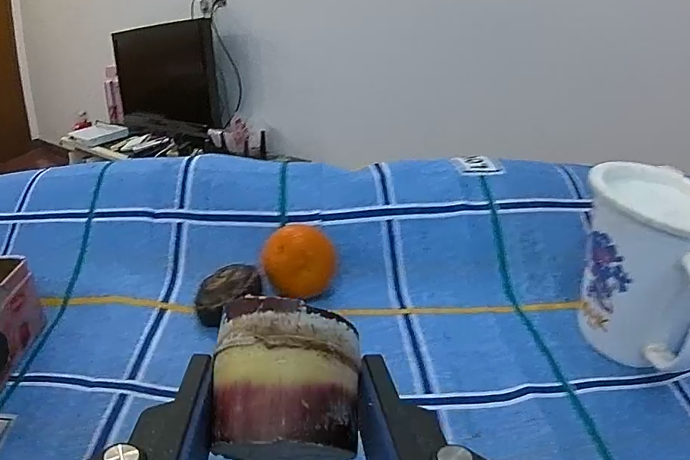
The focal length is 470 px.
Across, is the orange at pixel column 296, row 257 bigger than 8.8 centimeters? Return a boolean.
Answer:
false
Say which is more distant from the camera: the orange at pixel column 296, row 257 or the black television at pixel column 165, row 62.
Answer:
black television
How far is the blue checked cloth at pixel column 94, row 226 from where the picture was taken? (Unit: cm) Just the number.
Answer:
35.0
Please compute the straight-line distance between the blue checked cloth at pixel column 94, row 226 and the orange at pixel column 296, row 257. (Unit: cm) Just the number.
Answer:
17.2
